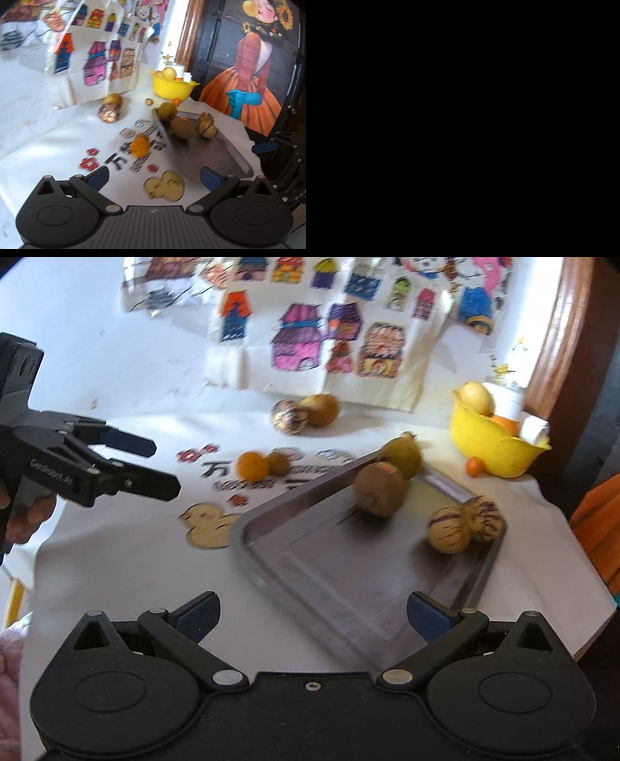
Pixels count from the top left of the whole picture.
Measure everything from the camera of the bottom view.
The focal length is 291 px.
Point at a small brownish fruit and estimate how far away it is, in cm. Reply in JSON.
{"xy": [278, 461], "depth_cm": 31.0}
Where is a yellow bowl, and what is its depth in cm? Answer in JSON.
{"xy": [488, 450], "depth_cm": 39.7}
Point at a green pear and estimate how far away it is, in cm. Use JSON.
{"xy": [403, 457], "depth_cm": 32.8}
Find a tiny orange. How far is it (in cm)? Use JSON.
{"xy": [475, 466], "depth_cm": 40.4}
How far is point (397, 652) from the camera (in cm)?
19.4
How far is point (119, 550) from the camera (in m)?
0.212
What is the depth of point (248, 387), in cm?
39.5
